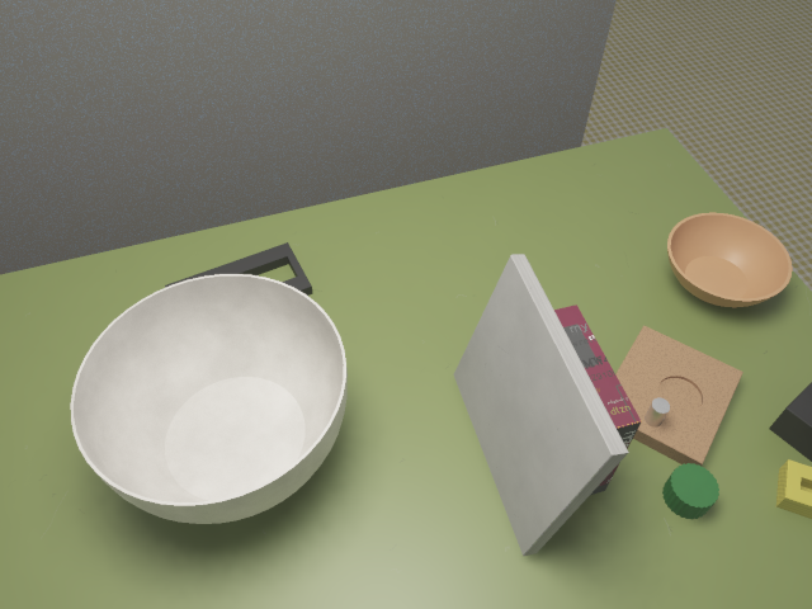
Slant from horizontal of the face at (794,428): 90°
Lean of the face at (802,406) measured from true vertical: 90°
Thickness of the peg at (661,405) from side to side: 1.4 cm
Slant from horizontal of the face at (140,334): 82°
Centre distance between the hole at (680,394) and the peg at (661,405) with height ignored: 3.7 cm
